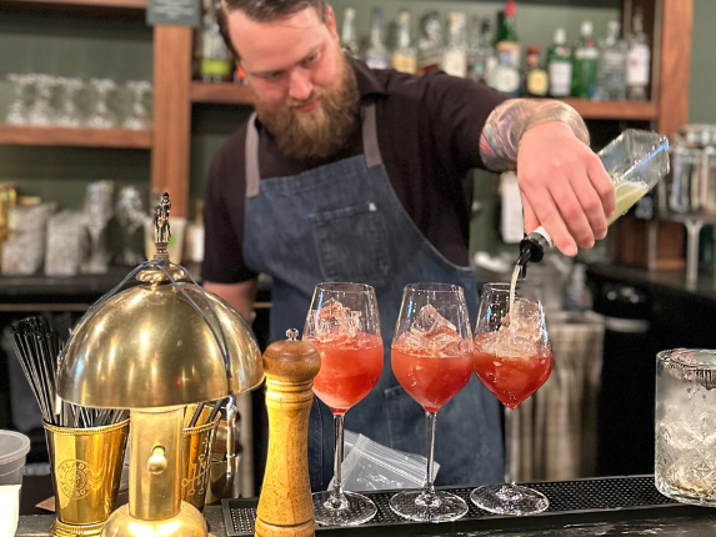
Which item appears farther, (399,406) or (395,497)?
(399,406)

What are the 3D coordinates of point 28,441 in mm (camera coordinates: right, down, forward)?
(-447, 235, 1118)

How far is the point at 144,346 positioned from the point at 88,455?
0.26m

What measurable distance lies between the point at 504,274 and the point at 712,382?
2.14 metres

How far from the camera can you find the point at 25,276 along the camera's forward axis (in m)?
2.90

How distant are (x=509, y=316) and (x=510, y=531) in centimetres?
28

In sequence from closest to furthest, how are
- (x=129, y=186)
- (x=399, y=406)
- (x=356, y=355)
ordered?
(x=356, y=355) → (x=399, y=406) → (x=129, y=186)

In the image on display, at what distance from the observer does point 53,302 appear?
9.19 ft

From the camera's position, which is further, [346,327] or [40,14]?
[40,14]

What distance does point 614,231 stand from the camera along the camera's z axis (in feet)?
12.0

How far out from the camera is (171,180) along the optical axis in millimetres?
3112

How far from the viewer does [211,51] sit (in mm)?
3124

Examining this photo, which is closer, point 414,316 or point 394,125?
point 414,316

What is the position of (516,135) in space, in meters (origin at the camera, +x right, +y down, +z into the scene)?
(0.26, -0.22, 1.38)

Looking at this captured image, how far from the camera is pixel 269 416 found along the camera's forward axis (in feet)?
2.79

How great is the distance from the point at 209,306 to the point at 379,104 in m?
1.15

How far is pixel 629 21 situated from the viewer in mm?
3551

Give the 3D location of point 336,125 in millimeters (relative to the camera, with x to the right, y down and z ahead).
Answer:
(-45, -305, 1765)

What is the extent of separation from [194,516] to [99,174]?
9.12ft

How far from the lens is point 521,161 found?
3.70 feet

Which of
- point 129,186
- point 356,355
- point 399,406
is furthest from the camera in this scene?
point 129,186

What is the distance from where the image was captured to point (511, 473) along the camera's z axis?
105 inches

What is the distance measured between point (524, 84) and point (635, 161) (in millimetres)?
2293
